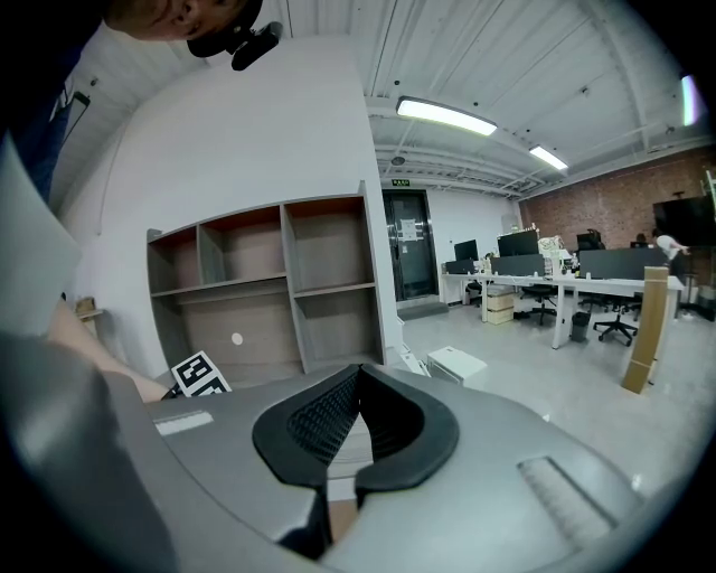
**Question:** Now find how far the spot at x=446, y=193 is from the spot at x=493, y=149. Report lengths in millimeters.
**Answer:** The distance is about 1427 millimeters.

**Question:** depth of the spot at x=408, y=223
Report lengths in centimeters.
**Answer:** 347.9 centimeters from the camera.

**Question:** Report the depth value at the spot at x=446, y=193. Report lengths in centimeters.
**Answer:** It's 339.2 centimeters away.

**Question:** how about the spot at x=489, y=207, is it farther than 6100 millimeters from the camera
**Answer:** nope

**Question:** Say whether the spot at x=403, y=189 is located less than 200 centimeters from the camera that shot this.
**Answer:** nope

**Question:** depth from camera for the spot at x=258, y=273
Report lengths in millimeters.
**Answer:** I'd say 563 millimeters.

